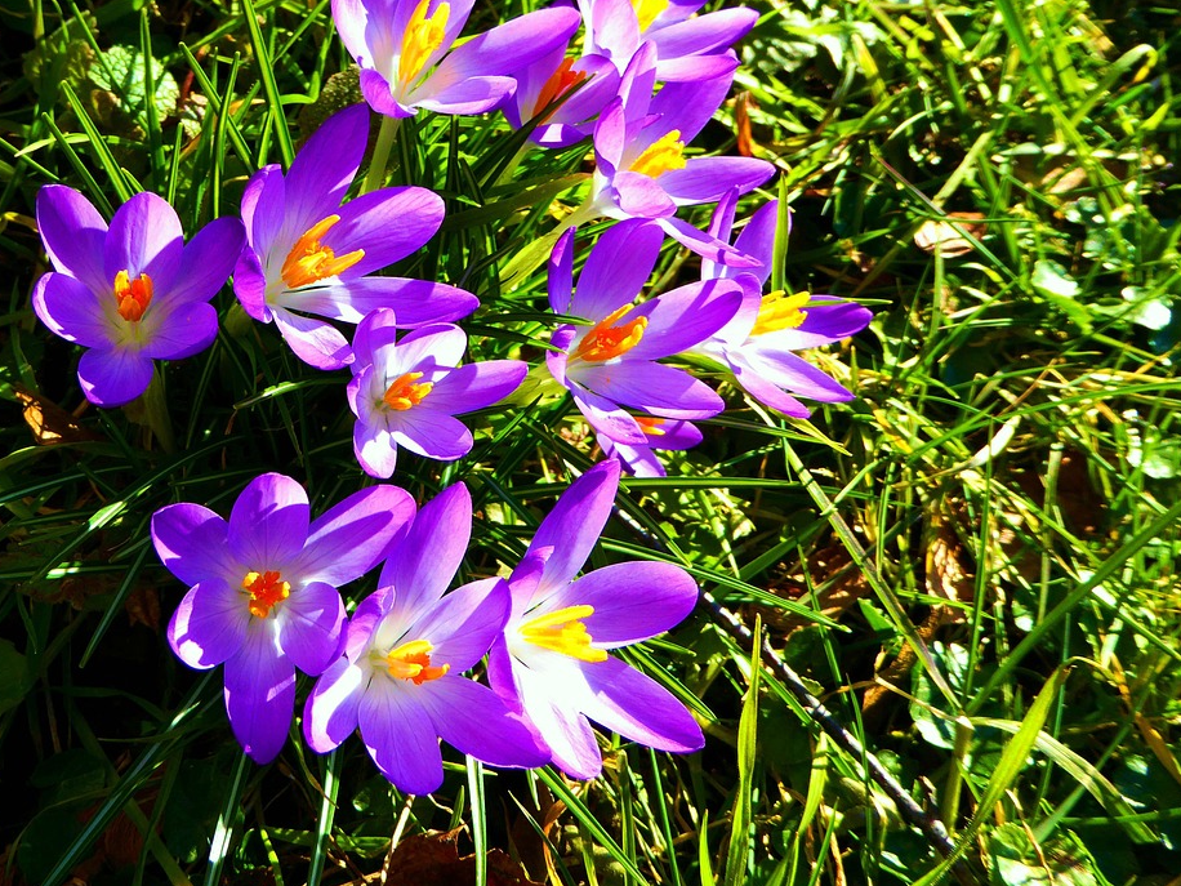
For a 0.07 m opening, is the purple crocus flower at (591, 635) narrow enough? Yes
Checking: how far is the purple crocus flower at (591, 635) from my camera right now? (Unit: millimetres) Depth: 257 mm.
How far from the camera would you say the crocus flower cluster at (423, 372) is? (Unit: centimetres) About 25.2 cm from the camera.
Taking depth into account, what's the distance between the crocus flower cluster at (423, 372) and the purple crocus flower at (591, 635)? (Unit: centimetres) That's roughly 5.4 cm.
